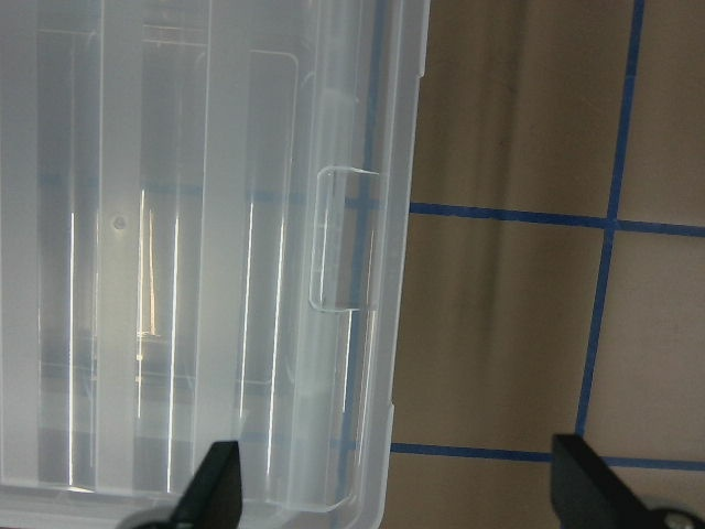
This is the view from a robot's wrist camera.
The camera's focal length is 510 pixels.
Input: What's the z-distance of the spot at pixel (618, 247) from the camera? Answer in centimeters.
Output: about 49.3 centimeters
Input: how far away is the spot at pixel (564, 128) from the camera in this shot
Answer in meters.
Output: about 0.478 meters
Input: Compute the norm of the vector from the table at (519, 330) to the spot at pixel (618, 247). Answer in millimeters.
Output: about 123 millimeters
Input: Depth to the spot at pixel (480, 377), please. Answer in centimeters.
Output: about 50.7 centimeters
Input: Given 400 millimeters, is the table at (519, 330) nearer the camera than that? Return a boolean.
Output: false
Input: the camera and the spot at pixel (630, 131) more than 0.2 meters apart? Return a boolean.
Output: true
